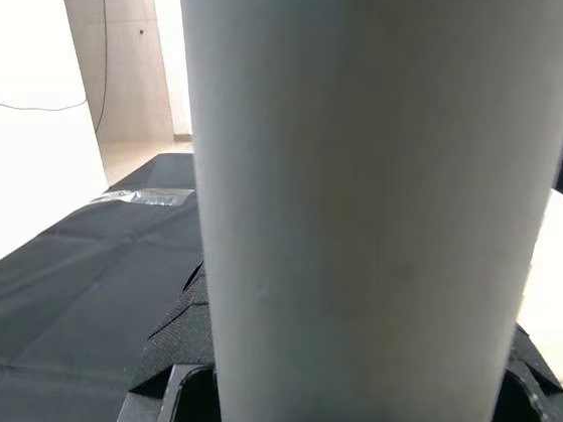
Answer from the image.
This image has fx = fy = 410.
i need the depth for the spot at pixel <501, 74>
The range from the camera to the spot at pixel <501, 74> is 42 millimeters.

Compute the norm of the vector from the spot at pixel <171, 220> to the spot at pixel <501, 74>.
The spot at pixel <171, 220> and the spot at pixel <501, 74> are 482 millimeters apart.

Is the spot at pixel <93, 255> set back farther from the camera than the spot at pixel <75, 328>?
yes

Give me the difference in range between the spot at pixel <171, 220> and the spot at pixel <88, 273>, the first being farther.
Depth-wise, the spot at pixel <171, 220> exceeds the spot at pixel <88, 273> by 89 millimeters.

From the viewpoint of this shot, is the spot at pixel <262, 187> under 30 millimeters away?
no

